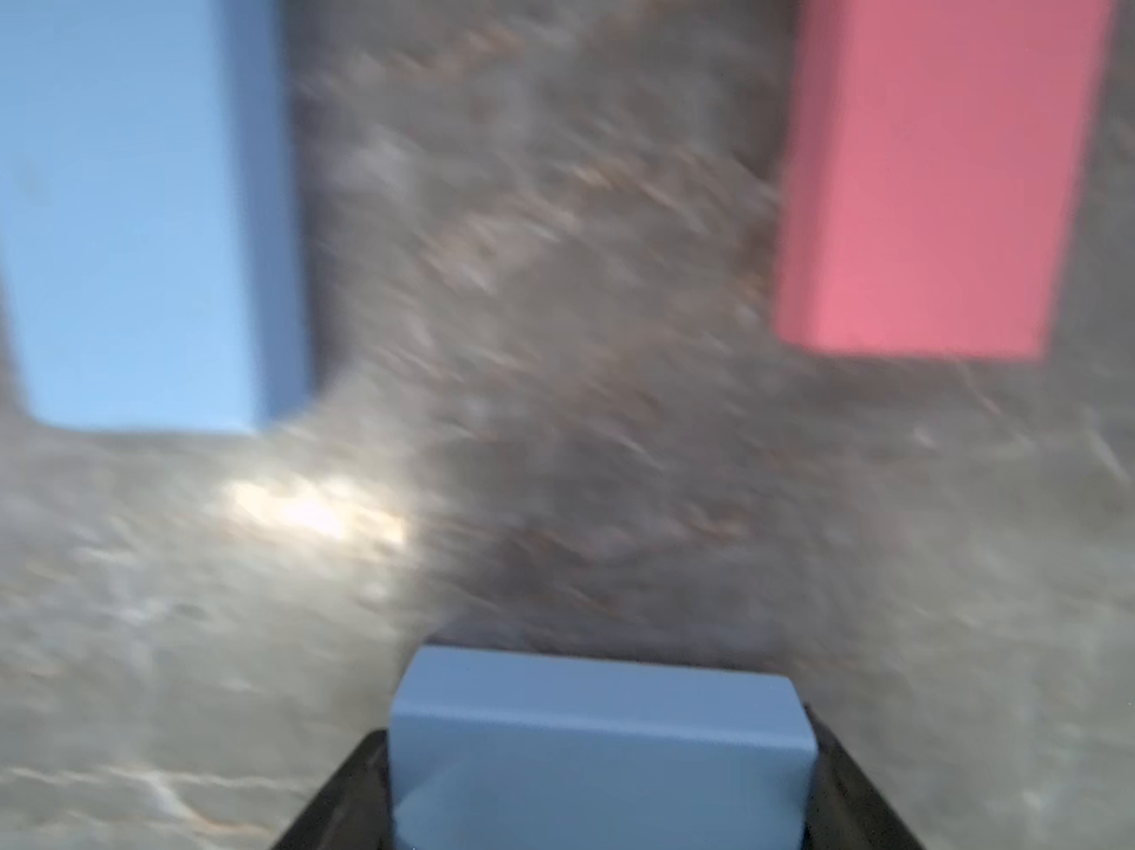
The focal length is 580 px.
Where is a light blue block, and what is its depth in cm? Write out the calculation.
Position in the image: (572, 771)
Opposite edges: (390, 755), (808, 792)
Apparent size = √((808 − 390)² + (792 − 755)²) = 420 px
Physical size ≈ 5.9 cm
Depth = focal length × physical size ÷ apparent size = 580 × 5.9 ÷ 420 = 8.1 cm
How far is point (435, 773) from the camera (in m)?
0.08
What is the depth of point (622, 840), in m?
0.08
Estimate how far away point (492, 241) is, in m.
0.08
